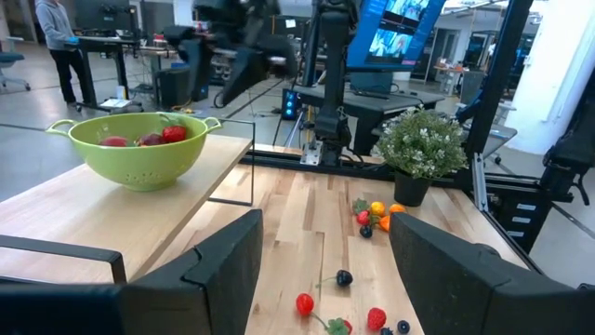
Q: Width of the plant at (420, 144) please. Spell it out.
A: Nineteen centimetres.
Q: Which sits closer to the camera, the person at (57, 37) or the plant at (420, 144), in this frame?
A: The plant.
Q: Between the colander at (139, 148) and the plant at (420, 144), what's the distance? Spell it out.
A: Fifty-three centimetres.
Q: What's the depth of the colander at (139, 148) in this frame? Spell it out.
A: Thirty-one centimetres.
